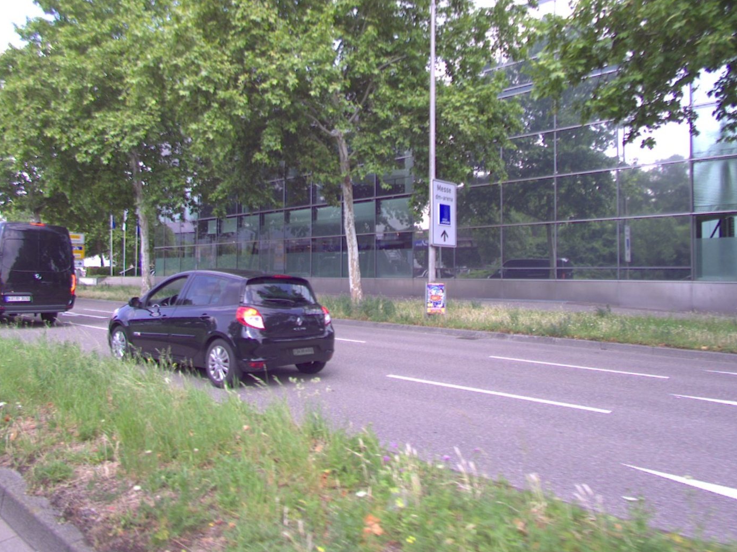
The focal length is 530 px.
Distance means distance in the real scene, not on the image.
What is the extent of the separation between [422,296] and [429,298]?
19.8 inches

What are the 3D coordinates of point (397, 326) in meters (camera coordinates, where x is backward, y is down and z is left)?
(-4.92, 0.46, -0.27)

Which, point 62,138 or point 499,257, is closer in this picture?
point 62,138

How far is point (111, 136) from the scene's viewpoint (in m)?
21.3

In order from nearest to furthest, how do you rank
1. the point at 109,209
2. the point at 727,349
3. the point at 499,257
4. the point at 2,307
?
the point at 727,349, the point at 2,307, the point at 109,209, the point at 499,257

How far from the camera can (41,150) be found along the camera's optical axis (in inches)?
919

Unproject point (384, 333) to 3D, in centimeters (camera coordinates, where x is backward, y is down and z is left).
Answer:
(-482, 50, -14)

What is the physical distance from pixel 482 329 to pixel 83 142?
1904cm

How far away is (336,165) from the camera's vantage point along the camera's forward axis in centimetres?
2174

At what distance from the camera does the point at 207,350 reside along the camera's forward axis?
649cm

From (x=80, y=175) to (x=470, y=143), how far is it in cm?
1996

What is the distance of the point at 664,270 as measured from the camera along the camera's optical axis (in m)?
20.5

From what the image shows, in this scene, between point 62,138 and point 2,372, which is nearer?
point 2,372

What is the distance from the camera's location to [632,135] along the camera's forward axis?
28343 mm

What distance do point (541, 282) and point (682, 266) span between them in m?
5.45

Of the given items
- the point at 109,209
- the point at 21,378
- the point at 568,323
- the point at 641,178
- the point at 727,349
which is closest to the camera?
the point at 21,378

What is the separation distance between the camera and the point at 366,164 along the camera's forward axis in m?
16.4

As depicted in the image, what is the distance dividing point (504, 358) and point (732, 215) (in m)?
14.2

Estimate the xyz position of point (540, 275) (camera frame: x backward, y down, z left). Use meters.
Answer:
(-23.66, -0.02, -7.59)

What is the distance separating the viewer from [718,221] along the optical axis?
19.4 m

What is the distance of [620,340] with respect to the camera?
38.4ft

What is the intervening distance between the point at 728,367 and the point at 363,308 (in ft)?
26.2

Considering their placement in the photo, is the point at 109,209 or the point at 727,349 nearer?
the point at 727,349
